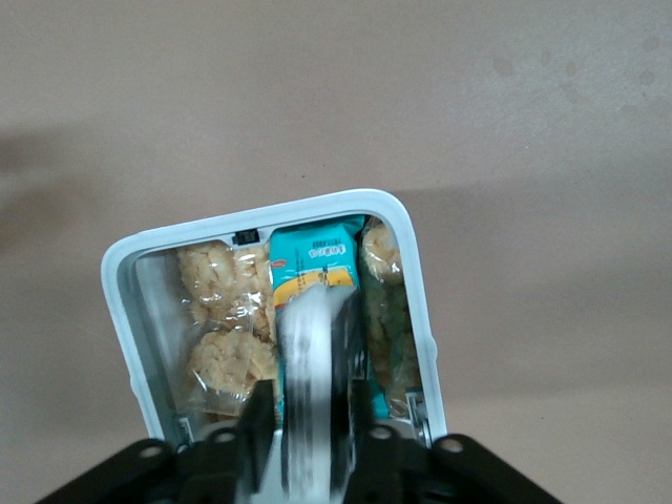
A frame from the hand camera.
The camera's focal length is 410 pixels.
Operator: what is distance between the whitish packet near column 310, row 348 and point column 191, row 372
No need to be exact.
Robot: 123 millimetres
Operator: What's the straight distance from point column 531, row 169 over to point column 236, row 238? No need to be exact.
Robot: 201 millimetres
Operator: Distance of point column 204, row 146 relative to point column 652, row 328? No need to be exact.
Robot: 340 millimetres
